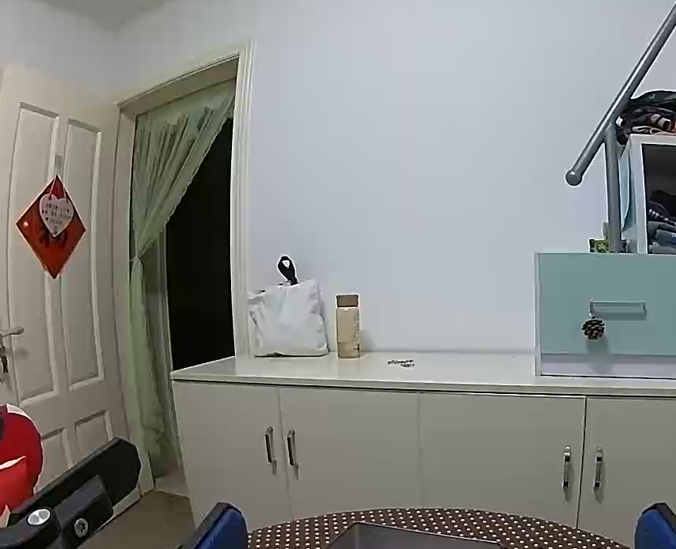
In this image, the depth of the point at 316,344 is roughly 5.2 feet.
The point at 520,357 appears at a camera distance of 4.4 feet.
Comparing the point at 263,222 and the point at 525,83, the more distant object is the point at 263,222.
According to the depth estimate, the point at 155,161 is 7.6 feet from the camera.
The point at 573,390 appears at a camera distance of 3.0 feet.
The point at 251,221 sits 6.0 feet from the camera.
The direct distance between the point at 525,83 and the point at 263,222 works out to 3.3 feet.
